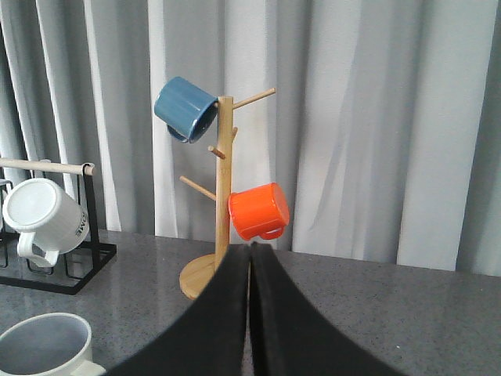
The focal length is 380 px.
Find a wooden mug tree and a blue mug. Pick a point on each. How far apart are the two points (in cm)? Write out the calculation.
Wooden mug tree: pixel (197, 273), depth: about 61.5 cm
Blue mug: pixel (189, 111), depth: about 51.8 cm
Gap across the image: about 24.1 cm
Depth gap = 61.5 - 51.8 = 9.7 cm
Total distance = sqrt(gap across the image^2 + depth gap^2) = sqrt(24.1^2 + 9.7^2) = 26.0 cm
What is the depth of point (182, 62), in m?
0.661
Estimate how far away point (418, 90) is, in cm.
59.3
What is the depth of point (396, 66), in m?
0.595
